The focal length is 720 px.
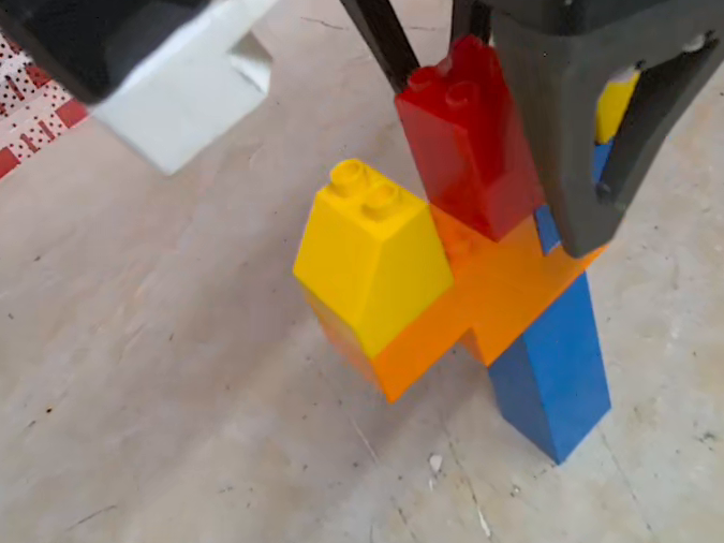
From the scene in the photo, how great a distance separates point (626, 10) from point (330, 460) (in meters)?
0.232

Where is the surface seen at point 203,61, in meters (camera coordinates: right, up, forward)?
(-0.026, 0.034, 0.123)

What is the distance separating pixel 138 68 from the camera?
12.0cm

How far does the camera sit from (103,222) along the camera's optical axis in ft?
1.654

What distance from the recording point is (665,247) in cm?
32.7

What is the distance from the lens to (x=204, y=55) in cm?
12.3

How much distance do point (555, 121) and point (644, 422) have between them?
17.0 centimetres

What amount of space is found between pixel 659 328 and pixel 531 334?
0.098 meters

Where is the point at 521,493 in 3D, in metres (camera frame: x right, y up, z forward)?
(0.062, -0.077, 0.279)

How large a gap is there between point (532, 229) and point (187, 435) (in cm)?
21.4

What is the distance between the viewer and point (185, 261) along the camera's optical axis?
1.461ft

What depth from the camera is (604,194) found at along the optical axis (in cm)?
18.1

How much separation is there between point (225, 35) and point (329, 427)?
231 mm

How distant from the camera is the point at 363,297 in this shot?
0.183 metres

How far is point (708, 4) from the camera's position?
0.139 m

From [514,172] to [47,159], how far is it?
0.500m

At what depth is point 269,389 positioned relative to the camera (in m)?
0.356

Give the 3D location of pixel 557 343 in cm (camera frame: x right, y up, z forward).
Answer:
(6.8, -2.2, 24.6)
